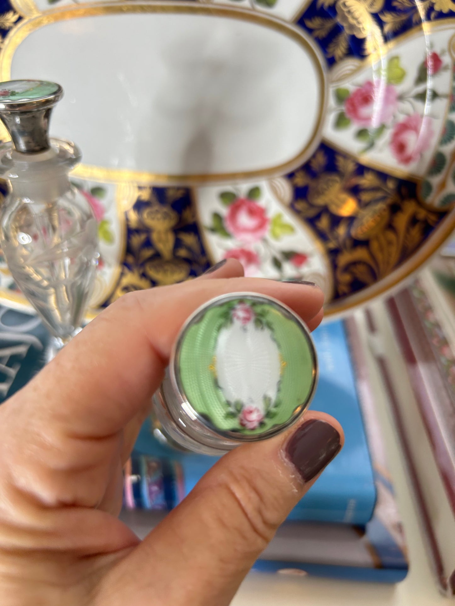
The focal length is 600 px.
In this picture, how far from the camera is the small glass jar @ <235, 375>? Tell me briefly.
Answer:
About 6.6 inches.
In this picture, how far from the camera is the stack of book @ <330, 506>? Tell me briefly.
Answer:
About 9.6 inches.
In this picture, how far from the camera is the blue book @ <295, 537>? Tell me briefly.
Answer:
About 9.7 inches.
